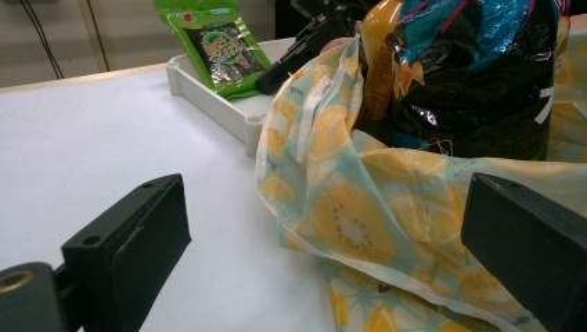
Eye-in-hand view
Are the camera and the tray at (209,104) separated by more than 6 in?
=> yes
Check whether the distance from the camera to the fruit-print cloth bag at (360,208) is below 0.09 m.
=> no
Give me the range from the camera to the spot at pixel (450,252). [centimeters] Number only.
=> 12.9
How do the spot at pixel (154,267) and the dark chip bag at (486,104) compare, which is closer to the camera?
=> spot at pixel (154,267)
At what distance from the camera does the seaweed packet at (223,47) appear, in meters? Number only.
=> 0.396
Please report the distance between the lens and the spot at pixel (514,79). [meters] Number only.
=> 0.138
